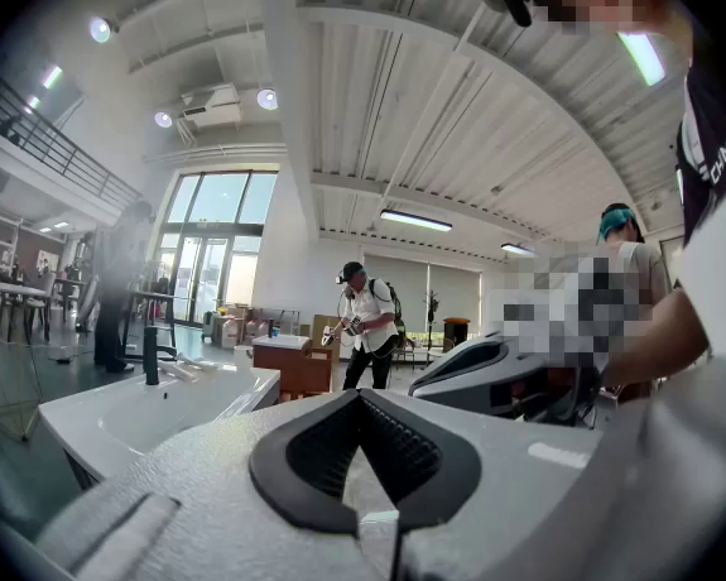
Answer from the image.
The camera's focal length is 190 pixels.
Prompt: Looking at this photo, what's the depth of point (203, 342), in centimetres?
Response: 275.7 cm

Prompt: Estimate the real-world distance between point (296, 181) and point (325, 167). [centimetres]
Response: 42.9 cm

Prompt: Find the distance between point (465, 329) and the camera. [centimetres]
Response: 414.2 cm

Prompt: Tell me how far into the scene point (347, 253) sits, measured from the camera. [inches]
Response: 172.3 in

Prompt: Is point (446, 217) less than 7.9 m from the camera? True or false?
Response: true

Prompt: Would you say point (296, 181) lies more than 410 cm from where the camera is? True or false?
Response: false

